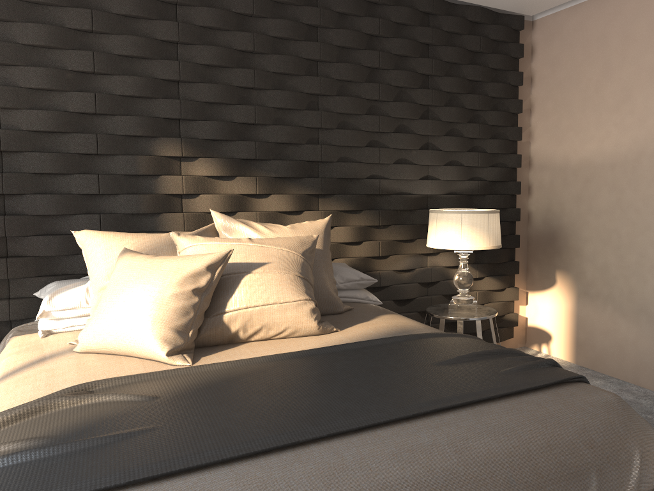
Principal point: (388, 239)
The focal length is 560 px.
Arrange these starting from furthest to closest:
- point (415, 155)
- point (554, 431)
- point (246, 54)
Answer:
point (415, 155) > point (246, 54) > point (554, 431)

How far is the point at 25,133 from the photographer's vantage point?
2651mm

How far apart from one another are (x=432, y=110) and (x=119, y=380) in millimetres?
2715

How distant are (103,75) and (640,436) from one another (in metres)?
2.83

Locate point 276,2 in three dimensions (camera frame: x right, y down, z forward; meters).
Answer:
(-0.64, -1.35, 3.21)

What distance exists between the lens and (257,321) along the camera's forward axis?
85.6 inches

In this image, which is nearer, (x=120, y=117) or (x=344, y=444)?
(x=344, y=444)

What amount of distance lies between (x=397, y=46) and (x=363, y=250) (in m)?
1.32

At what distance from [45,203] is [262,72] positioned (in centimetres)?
131

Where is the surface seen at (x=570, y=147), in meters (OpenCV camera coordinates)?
(1.28, -0.65, 3.95)

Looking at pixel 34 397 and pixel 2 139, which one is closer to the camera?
pixel 34 397

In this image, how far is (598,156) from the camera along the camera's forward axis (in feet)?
12.3

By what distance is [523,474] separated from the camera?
1.43 m

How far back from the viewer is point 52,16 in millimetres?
2687

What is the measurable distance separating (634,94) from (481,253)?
1440 mm

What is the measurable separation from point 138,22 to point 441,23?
1888 millimetres

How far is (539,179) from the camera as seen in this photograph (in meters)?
4.23

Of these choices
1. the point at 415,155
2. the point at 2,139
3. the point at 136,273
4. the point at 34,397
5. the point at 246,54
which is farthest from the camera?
the point at 415,155

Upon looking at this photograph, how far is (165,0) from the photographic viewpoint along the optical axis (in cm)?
290

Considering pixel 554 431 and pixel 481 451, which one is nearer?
pixel 481 451

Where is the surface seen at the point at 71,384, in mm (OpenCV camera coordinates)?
(-992, 452, 1757)

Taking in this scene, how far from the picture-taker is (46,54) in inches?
106

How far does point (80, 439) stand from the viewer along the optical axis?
132 centimetres
